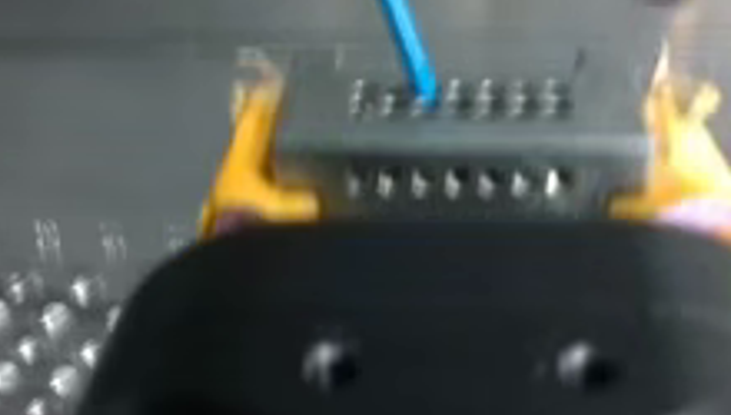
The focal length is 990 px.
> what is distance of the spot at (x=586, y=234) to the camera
The camera's distance to the spot at (x=586, y=234) comes out to 8.9 cm.
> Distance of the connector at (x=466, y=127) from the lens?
Seen from the camera, the connector at (x=466, y=127) lies at a depth of 12.4 cm.
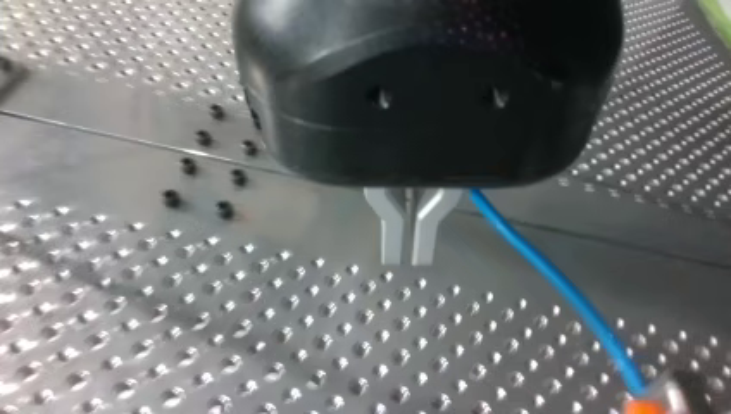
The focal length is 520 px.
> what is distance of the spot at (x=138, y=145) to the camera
The camera's distance to the spot at (x=138, y=145) comes out to 33.1 cm.
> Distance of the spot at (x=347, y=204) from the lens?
Seen from the camera, the spot at (x=347, y=204) lies at a depth of 33.2 cm.
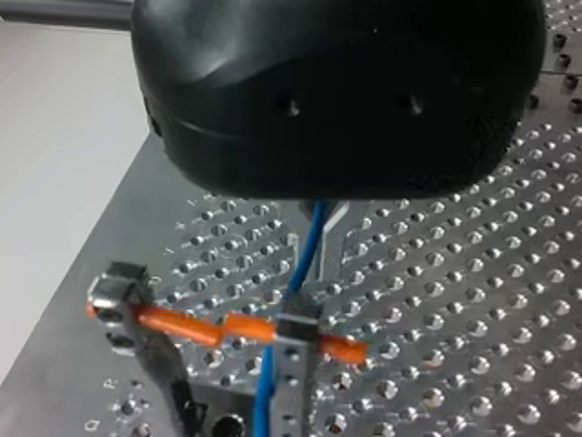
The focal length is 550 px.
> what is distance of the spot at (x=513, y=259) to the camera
The camera's distance to the spot at (x=513, y=259) comes out to 29.8 cm.
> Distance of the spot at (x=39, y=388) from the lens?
Seen from the camera, the spot at (x=39, y=388) lies at a depth of 24.7 cm.
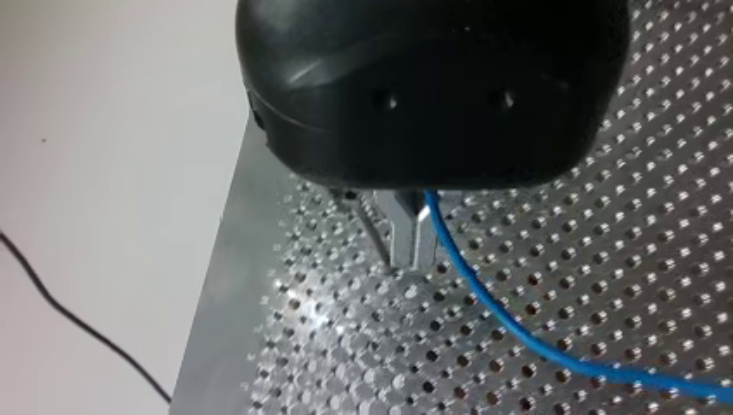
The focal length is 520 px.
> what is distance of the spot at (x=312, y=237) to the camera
The camera's distance to the spot at (x=312, y=237) comes out to 38.4 cm.
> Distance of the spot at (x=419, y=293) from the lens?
Seen from the camera, the spot at (x=419, y=293) lies at a depth of 35.7 cm.
